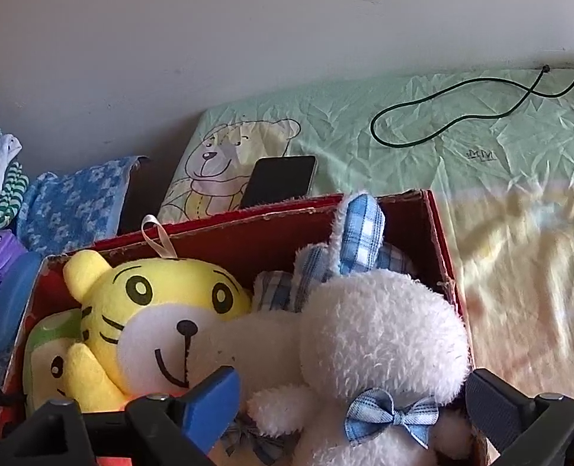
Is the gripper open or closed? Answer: Open
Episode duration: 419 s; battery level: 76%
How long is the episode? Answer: The episode is 419 s long.
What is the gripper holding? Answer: The gripper isn't holding anything.
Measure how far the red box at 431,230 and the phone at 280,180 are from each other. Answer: 27.0 cm
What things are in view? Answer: Plush toys, a box, a phone, a black cable, fabric and gripper fingers
